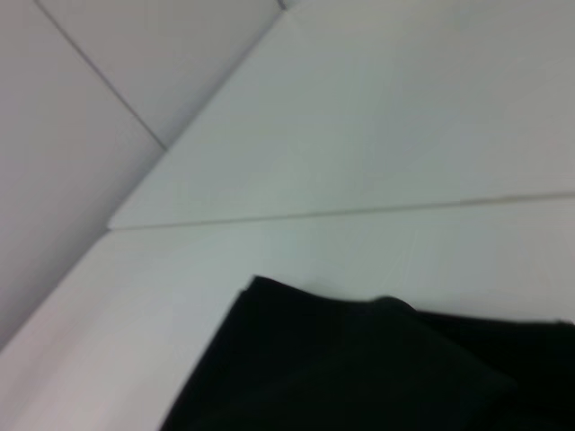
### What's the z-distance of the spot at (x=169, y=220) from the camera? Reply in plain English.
Measured from the camera, the spot at (x=169, y=220) is 68.6 centimeters away.

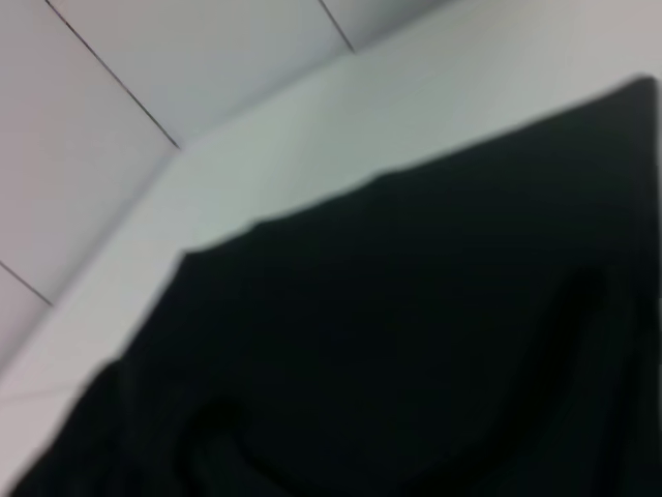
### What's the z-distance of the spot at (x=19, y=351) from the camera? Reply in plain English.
Measured from the camera, the spot at (x=19, y=351) is 91.3 centimeters away.

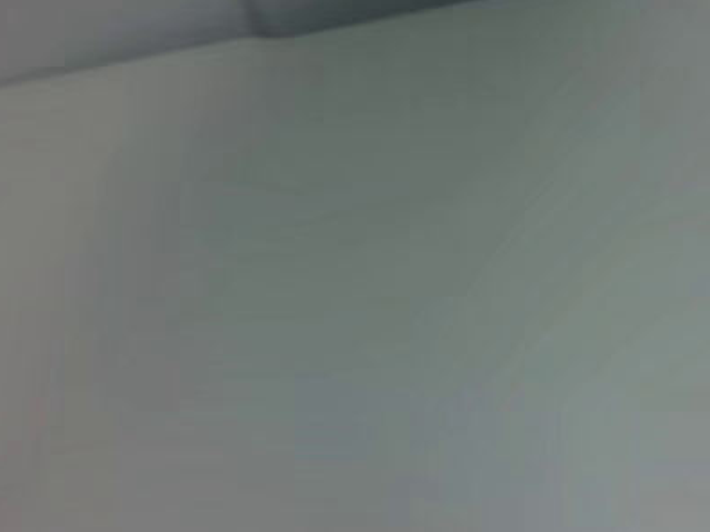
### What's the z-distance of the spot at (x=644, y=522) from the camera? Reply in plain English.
Measured from the camera, the spot at (x=644, y=522) is 36.4 centimeters away.

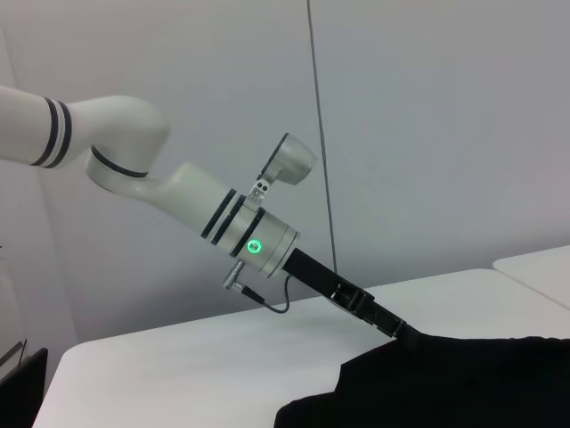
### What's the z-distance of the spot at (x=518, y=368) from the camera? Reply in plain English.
Measured from the camera, the spot at (x=518, y=368) is 51.5 centimeters away.

